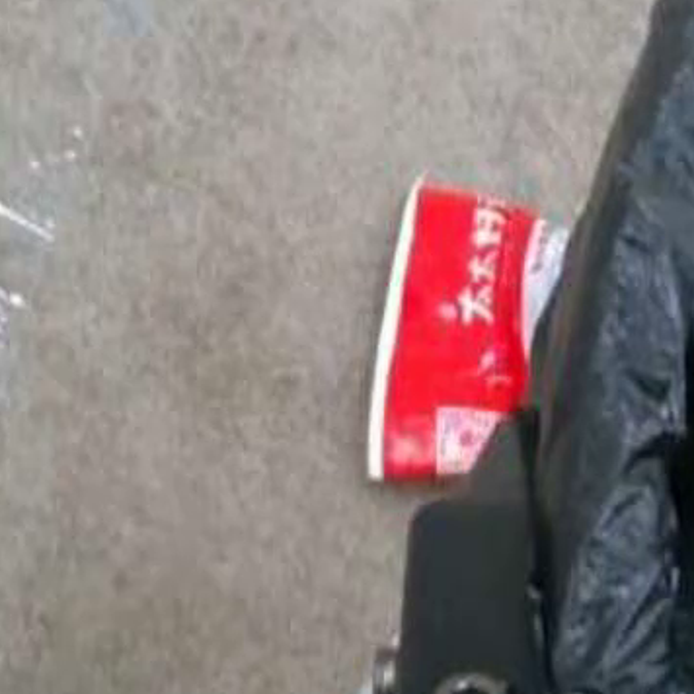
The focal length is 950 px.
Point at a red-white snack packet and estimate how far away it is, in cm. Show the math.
Position in the image: (474, 258)
Edges: (426, 476), (491, 197)
Apparent size = √((491 - 426)² + (476 - 197)²) = 286 px
Physical size ≈ 14.8 cm
Depth = focal length × physical size / apparent size = 950 × 14.8 / 286 = 49.2 cm
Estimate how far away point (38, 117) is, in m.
0.483
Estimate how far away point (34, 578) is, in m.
0.385
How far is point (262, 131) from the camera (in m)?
0.538
